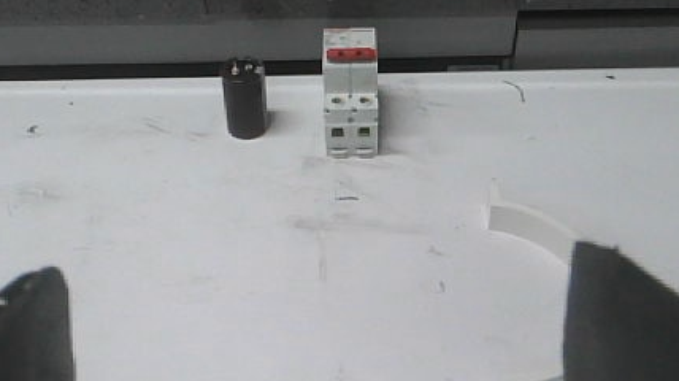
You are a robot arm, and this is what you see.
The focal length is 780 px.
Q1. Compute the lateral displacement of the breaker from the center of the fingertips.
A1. 1.9 centimetres to the right

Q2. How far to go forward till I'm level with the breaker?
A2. about 37.4 centimetres

